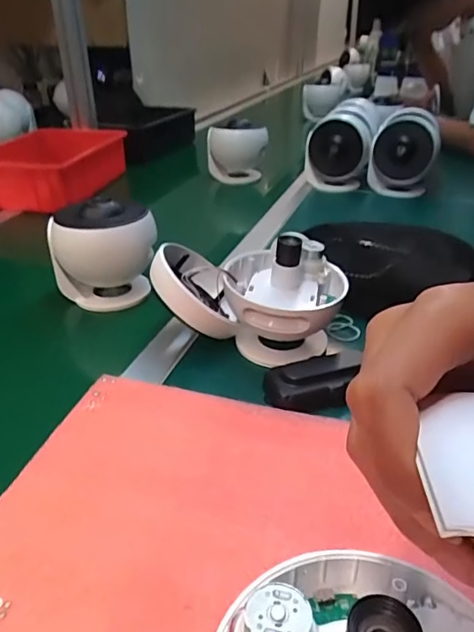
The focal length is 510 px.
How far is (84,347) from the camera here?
0.62m

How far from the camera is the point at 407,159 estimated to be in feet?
2.89

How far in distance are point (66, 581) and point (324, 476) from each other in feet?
0.57

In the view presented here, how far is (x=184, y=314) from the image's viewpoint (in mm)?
476

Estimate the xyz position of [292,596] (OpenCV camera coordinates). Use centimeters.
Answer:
(2.1, 10.5, 18.8)

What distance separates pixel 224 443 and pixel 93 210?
32.7cm

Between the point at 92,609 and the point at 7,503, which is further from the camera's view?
the point at 7,503

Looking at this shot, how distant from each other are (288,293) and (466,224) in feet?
2.00

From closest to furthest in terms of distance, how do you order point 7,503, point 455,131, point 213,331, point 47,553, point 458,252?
point 47,553 → point 7,503 → point 213,331 → point 458,252 → point 455,131

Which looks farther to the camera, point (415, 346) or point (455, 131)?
point (455, 131)

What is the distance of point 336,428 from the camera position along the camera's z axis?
39.7cm

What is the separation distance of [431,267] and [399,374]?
46.6 centimetres

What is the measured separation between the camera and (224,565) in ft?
0.99

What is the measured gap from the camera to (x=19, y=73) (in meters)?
1.93

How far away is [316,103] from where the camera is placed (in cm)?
166.5

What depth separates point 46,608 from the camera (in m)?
0.28

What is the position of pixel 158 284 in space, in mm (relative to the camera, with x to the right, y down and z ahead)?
(-76, -31, 486)

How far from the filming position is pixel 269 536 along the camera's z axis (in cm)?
31.6

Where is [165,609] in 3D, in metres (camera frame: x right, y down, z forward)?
(-0.040, 0.163, 0.280)

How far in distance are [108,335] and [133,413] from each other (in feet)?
0.71

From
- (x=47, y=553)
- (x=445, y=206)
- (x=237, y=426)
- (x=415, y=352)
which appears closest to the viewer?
(x=415, y=352)

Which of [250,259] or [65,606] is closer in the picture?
[65,606]

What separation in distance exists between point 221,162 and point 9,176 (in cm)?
44.1
